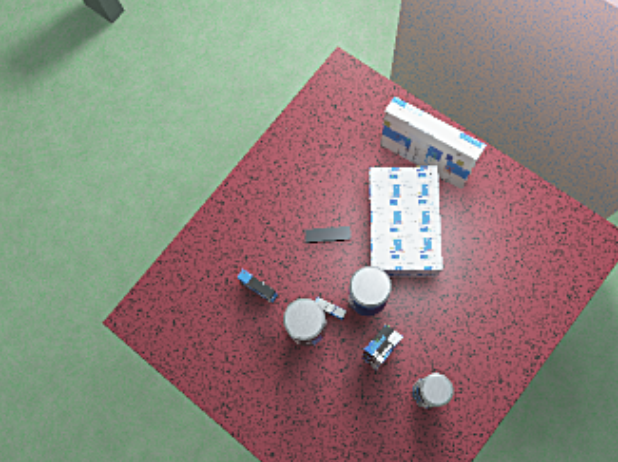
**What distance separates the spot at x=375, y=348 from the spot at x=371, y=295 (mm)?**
106 mm.

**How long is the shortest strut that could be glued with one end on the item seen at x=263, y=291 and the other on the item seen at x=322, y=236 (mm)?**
118 mm.

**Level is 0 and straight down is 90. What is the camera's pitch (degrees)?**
73 deg.

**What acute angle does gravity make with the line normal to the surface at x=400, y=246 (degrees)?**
0 deg.

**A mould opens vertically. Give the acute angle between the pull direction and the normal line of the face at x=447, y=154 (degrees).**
89 deg.

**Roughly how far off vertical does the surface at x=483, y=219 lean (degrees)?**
90 deg.

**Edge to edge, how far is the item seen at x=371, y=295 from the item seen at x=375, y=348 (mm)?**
39 mm.

